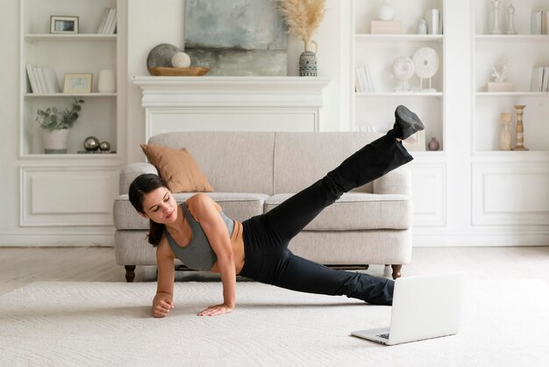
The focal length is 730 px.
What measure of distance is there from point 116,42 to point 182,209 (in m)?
3.45

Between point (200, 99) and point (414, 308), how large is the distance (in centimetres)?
349

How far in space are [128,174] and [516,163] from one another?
3.13 m

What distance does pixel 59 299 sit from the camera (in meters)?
3.26

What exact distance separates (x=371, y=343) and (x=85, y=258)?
120 inches

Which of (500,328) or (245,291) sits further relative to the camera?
(245,291)

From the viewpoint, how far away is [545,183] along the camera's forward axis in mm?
5637

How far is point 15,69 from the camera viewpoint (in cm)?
578

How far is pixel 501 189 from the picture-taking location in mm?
5672

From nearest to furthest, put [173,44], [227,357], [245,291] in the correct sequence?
[227,357], [245,291], [173,44]

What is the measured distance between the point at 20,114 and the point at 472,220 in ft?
11.9

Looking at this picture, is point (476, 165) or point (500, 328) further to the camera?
point (476, 165)

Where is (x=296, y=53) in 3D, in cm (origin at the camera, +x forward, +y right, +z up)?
(562, 17, 99)

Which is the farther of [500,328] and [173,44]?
[173,44]

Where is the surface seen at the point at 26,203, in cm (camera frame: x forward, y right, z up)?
(576, -195, -16)

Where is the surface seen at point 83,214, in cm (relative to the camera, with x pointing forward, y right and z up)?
(576, -150, -25)

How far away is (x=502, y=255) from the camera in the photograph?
5.09 m

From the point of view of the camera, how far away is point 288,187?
178 inches

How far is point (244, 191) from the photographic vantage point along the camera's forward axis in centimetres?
451

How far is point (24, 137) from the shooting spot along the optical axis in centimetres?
579

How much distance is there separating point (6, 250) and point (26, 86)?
1.32m

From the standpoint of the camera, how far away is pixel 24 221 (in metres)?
5.75

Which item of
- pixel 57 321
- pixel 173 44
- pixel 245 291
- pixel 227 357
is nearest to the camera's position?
pixel 227 357
